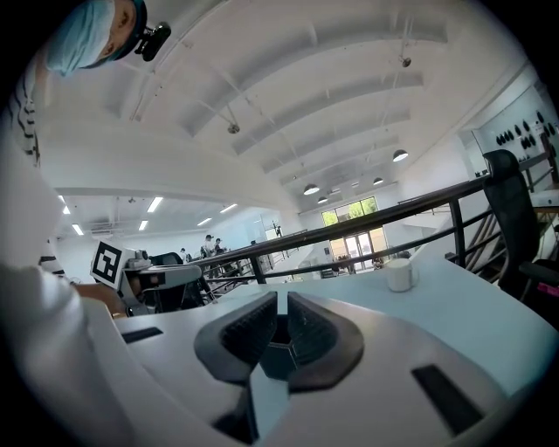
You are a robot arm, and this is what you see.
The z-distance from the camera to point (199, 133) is 226 centimetres.
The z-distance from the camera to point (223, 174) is 333 centimetres.
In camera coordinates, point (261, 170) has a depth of 500 centimetres.
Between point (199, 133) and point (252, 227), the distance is 469 centimetres.
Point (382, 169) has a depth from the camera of 533 centimetres.
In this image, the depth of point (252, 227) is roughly 644 centimetres.
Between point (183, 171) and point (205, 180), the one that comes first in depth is point (183, 171).
